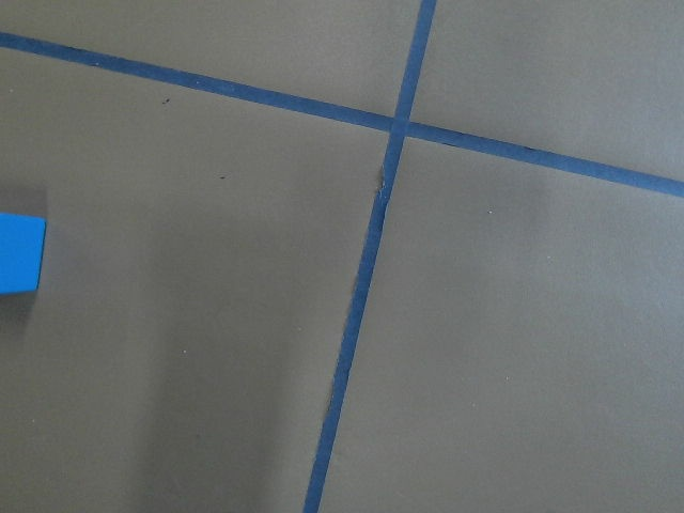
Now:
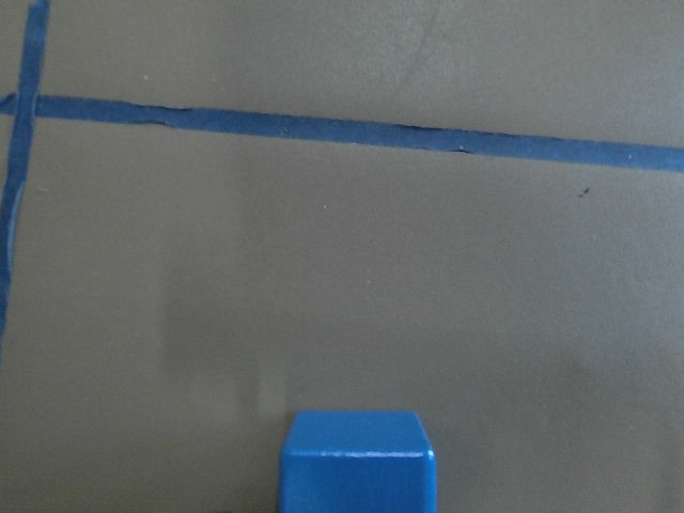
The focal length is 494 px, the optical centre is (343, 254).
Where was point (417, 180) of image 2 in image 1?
[66, 80]
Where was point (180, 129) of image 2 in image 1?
out of view
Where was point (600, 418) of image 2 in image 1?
[155, 238]
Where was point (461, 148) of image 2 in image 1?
[95, 63]
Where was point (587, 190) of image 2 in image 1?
[168, 100]
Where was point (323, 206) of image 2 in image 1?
[7, 89]
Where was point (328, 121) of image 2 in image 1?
[17, 36]
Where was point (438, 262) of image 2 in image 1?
[72, 132]
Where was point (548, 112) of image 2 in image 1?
[152, 48]
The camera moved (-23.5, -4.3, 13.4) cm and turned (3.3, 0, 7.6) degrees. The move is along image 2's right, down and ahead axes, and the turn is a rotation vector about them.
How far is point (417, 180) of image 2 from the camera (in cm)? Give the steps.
Same point in image 1: (66, 80)
Lens distortion: small
With the camera's turn undone = (66, 80) rotated by (-3.3, 0, -7.6) degrees = (52, 149)
Disparity in x = 52 - 417 = -365 px
Pixels from centre = 52 - 343 = -291 px
Depth = (focal length · move right - pixels from centre · move ahead) / disparity = (494 · (-23.5) - (-291) · 13.4) / (-365) = (-11609 - (-3899.4)) / (-365) = -7709.6 / (-365) = 21.1 cm
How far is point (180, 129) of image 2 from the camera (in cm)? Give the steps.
Same point in image 1: out of view, so can't triangulate
Depth by eye ≈ 21.3 cm
